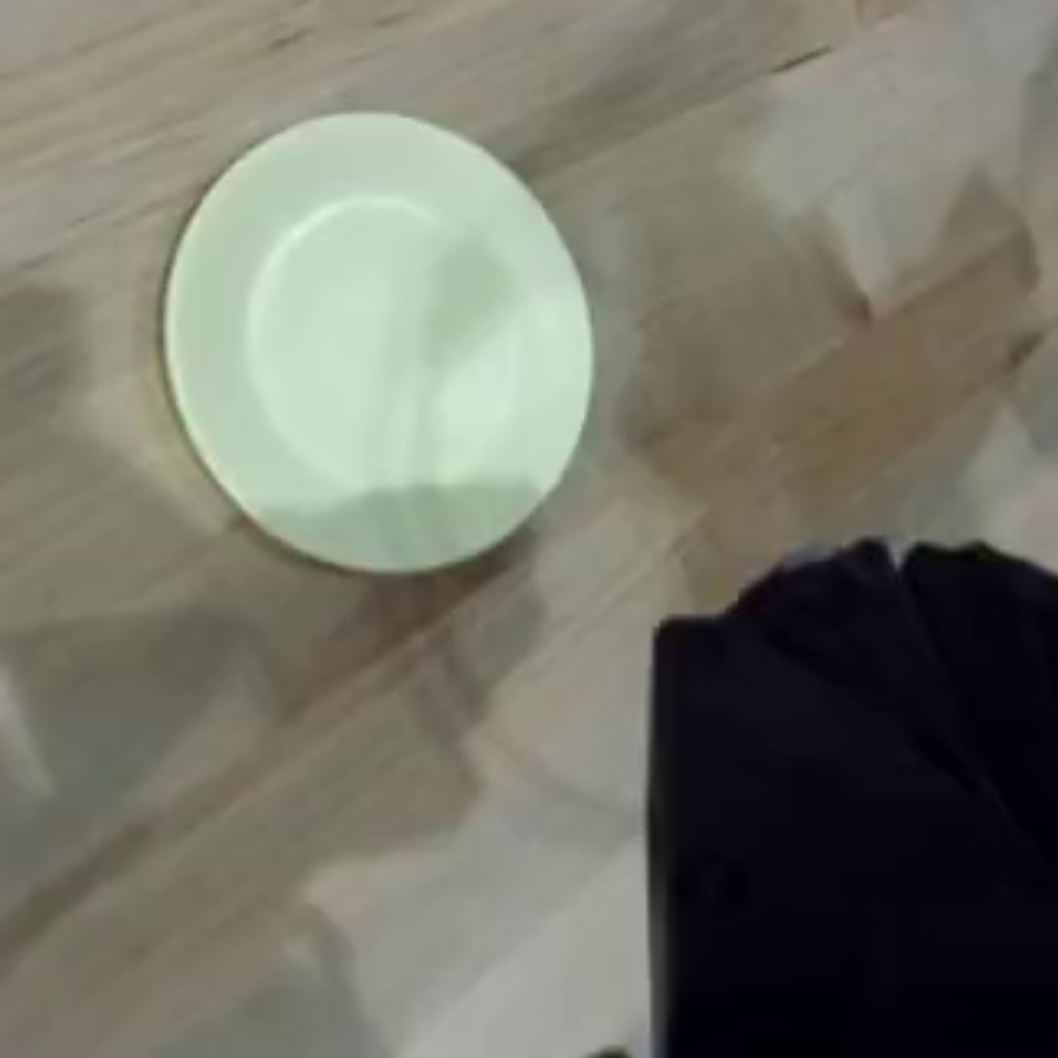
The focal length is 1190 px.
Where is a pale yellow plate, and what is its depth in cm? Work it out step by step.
Position in the image: (377, 318)
Opposite edges: (218, 182), (537, 501)
Span in pixels = √((537 − 218)² + (501 − 182)²) = 451 px
Real span ≈ 11.3 cm
Distance from the camera = focal length × real span ÷ span in pixels = 1190 × 11.3 ÷ 451 = 29.8 cm
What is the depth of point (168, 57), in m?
0.278
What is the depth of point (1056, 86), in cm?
47.1
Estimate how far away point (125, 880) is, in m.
0.269
